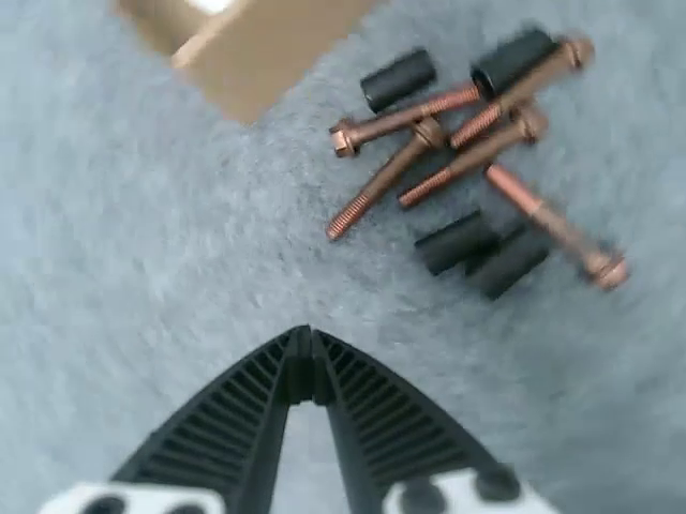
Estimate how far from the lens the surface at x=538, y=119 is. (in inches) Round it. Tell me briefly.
Measured from the camera, the surface at x=538, y=119 is 8 inches away.
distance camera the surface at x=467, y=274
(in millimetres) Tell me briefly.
Relative to the camera, the surface at x=467, y=274 sits at a depth of 201 millimetres.
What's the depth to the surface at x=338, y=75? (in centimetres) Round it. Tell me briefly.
The surface at x=338, y=75 lies at roughly 20 centimetres from the camera.
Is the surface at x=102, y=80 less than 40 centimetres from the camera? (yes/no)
yes
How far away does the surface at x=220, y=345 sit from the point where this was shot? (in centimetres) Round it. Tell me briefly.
Looking through the camera, the surface at x=220, y=345 is about 21 centimetres away.
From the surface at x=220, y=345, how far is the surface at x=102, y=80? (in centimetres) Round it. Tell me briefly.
Straight-line distance, the surface at x=220, y=345 to the surface at x=102, y=80: 13 centimetres.
